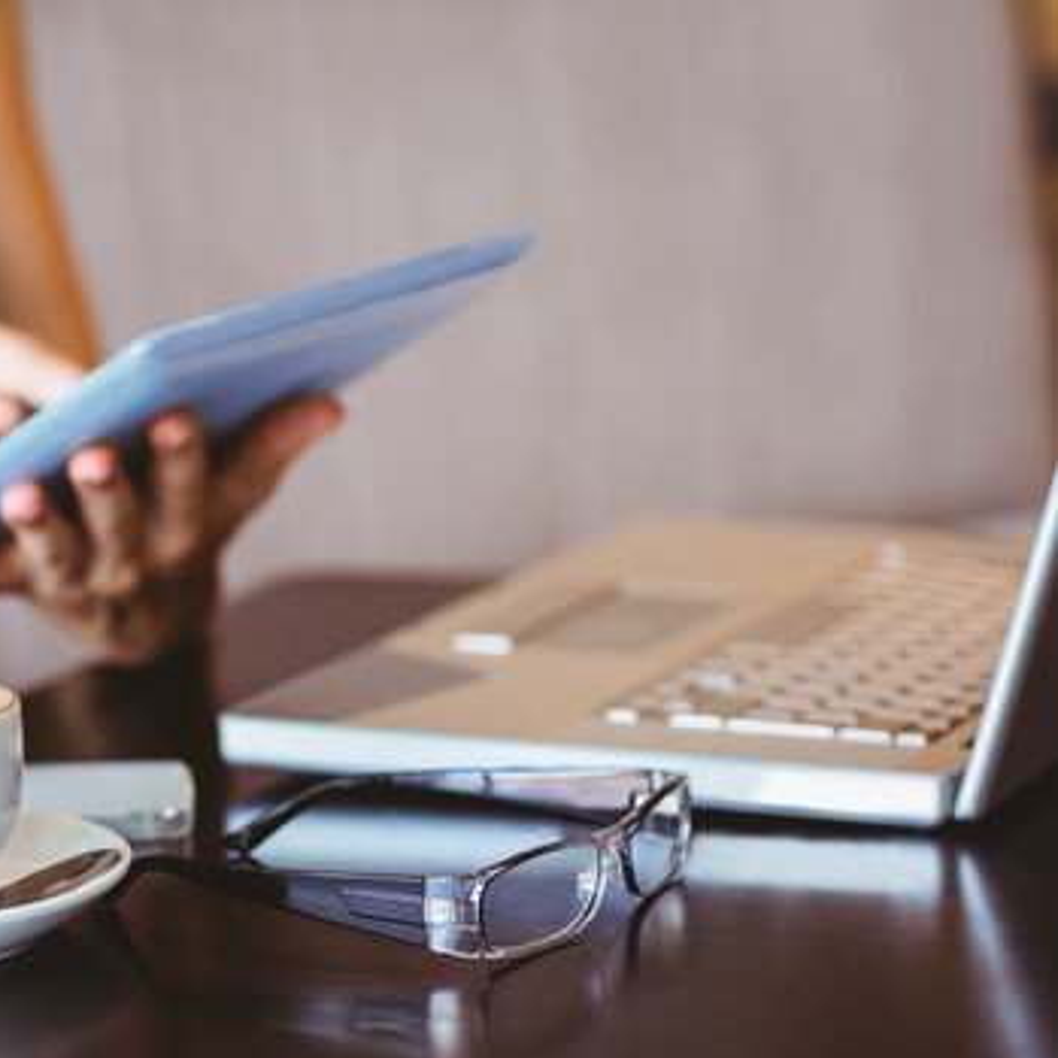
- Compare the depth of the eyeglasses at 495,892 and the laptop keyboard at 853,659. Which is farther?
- That's the laptop keyboard.
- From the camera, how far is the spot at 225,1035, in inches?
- Looks like 40.9in.
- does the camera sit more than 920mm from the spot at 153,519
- yes
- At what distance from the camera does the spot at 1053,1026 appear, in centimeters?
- Estimated at 102.0cm.
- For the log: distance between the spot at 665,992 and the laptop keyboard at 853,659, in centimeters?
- 30.5cm or so.
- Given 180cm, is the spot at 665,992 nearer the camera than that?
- yes
